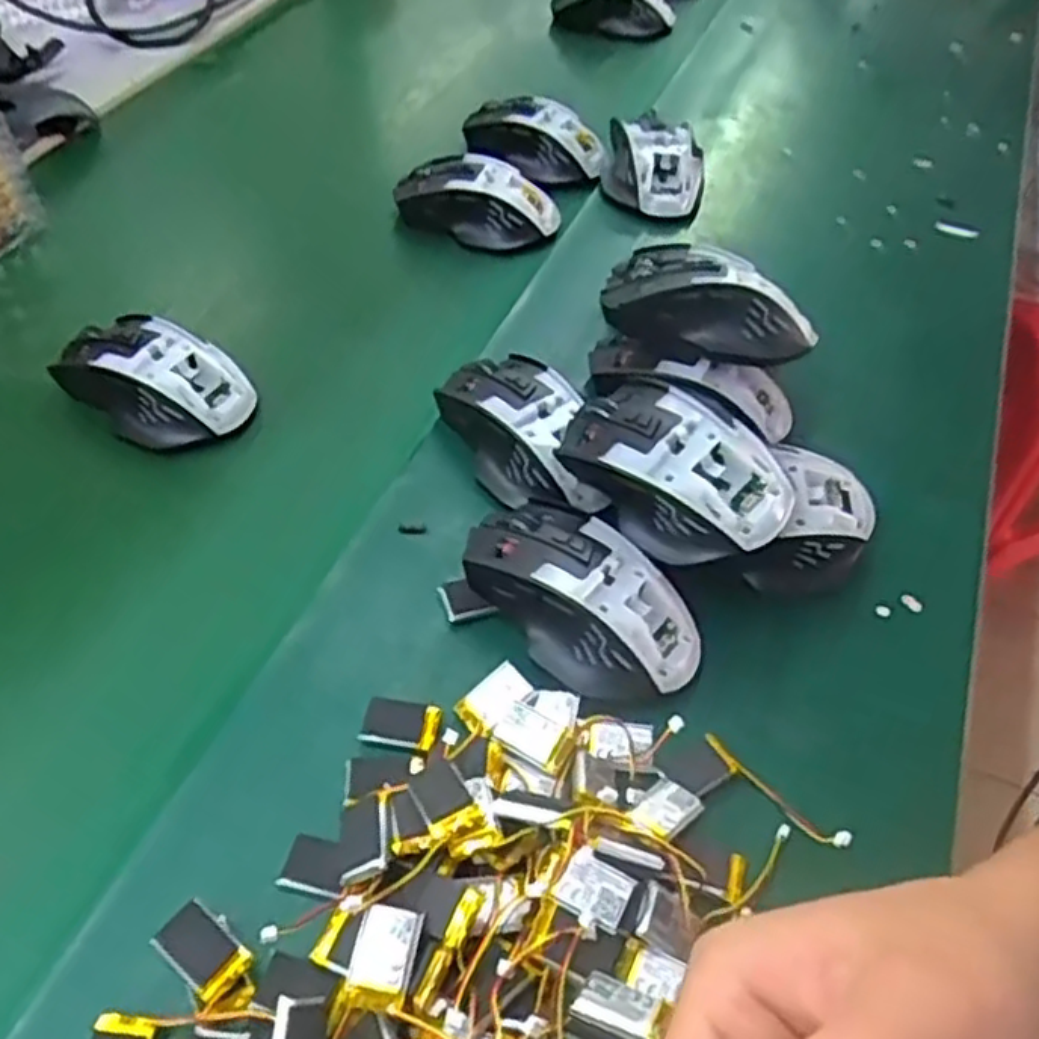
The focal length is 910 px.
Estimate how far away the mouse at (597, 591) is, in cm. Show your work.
Opposite edges: (493, 512), (674, 693)
Actual size ~ 11.6 cm
Apparent size = sqrt((674 - 493)**2 + (693 - 512)**2) = 256 px
Depth = focal length * actual size / apparent size = 910 * 11.6 / 256 = 41.2 cm
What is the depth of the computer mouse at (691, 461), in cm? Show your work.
Opposite edges: (593, 397), (760, 549)
Actual size ~ 10.4 cm
Apparent size = sqrt((760 - 593)**2 + (549 - 397)**2) = 226 px
Depth = focal length * actual size / apparent size = 910 * 10.4 / 226 = 41.9 cm
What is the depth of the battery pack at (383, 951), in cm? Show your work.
Opposite edges: (395, 907), (373, 993)
Actual size ~ 3.0 cm
Apparent size = sqrt((395 - 373)**2 + (993 - 907)**2) = 89 px
Depth = focal length * actual size / apparent size = 910 * 3.0 / 89 = 30.7 cm
